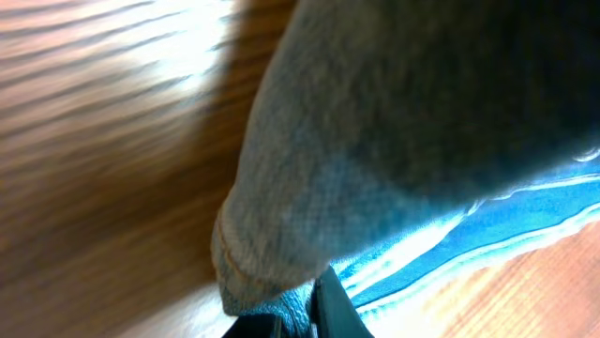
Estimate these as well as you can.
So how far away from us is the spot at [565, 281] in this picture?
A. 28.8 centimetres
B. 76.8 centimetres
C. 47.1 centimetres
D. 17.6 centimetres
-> D
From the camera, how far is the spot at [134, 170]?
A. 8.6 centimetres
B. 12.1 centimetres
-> A
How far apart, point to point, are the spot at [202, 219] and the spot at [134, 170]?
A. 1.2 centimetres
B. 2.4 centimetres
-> B
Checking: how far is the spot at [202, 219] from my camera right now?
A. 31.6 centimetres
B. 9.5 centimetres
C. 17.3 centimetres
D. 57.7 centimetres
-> B
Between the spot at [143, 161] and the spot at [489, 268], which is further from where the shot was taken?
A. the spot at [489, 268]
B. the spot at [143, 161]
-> A
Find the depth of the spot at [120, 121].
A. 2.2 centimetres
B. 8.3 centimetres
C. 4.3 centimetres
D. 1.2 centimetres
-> B
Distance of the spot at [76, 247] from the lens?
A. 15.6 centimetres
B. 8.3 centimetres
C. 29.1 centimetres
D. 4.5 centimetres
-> B
